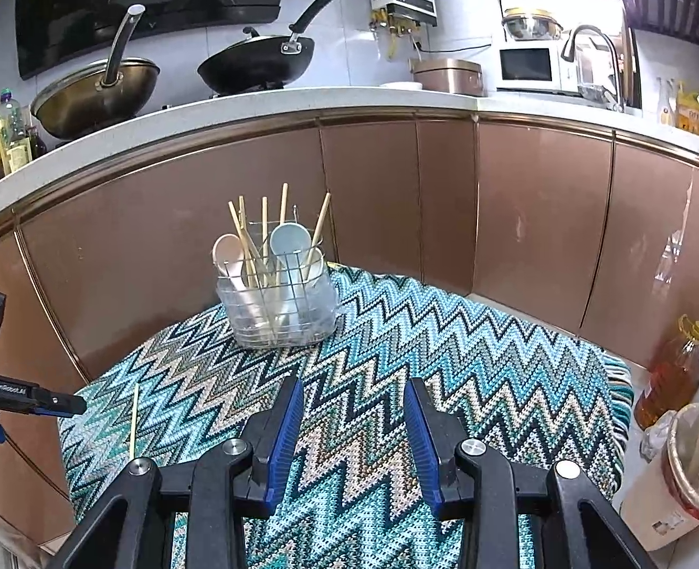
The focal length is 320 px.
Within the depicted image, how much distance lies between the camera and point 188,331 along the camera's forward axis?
0.46 m

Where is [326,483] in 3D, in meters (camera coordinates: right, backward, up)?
(-0.020, -0.234, -0.165)

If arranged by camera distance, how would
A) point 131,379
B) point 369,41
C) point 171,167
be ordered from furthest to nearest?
point 369,41 → point 171,167 → point 131,379

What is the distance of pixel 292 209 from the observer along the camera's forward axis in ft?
1.94

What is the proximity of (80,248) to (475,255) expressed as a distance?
3.716 ft

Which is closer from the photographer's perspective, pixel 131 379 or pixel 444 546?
pixel 444 546

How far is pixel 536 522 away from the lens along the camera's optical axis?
2.24 inches

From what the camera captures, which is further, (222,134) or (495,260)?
(495,260)

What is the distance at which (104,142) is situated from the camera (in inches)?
13.08

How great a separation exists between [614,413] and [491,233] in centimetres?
86.0

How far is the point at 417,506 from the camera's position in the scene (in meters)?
0.20

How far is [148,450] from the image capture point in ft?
0.86

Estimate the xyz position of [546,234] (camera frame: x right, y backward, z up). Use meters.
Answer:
(0.597, -0.848, 0.161)

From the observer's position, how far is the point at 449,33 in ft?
3.98

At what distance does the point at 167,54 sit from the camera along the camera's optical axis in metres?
0.71

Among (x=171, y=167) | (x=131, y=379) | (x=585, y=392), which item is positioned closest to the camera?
(x=585, y=392)

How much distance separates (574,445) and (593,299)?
30.79 inches

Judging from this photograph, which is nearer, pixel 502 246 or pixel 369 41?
pixel 502 246

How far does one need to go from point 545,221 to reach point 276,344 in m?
0.85

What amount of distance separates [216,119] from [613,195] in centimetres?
93.4

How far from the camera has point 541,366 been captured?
12.54 inches

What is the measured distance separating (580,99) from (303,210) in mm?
1239

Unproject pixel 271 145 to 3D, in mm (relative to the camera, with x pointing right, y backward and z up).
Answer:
(-136, -520, 243)
